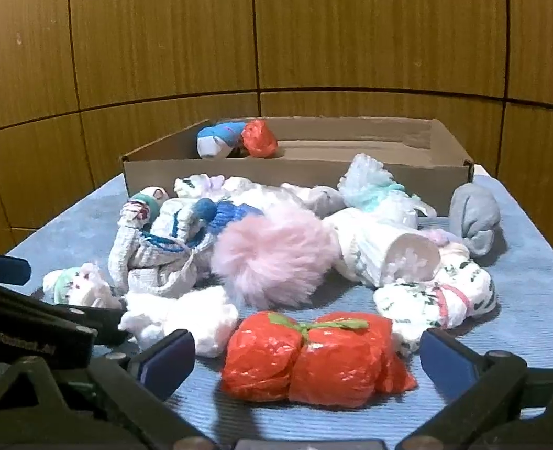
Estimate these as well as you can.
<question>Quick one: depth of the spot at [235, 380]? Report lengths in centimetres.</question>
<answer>14.2cm.</answer>
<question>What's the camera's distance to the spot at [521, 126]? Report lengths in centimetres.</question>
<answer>Around 51.6cm.</answer>
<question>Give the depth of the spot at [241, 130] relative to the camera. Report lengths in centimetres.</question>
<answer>The spot at [241, 130] sits about 52.4cm away.</answer>
